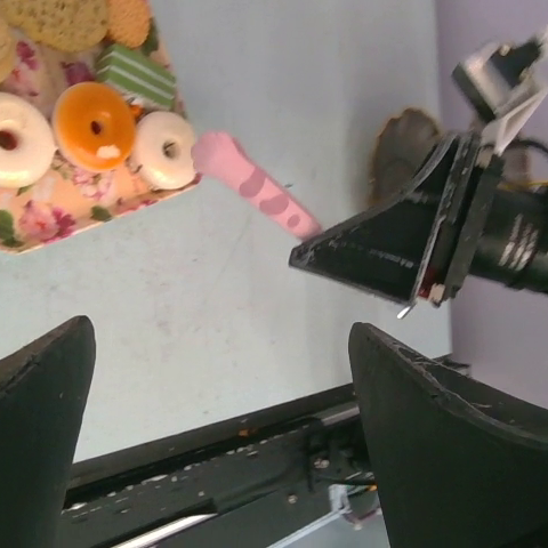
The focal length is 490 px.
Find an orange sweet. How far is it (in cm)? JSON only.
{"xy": [93, 120], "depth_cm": 39.0}
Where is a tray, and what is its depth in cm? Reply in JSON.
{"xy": [32, 216], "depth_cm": 39.1}
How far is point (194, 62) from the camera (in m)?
0.49
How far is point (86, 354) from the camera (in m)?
0.14
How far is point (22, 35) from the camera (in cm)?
38.3
